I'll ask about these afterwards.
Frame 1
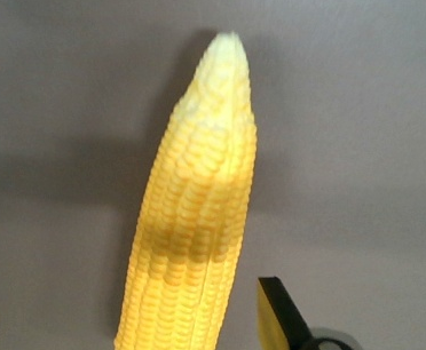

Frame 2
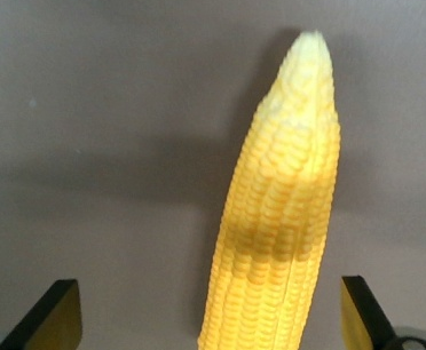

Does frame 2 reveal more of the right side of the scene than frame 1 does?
no
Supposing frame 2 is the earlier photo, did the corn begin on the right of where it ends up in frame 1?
yes
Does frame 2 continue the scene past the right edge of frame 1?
no
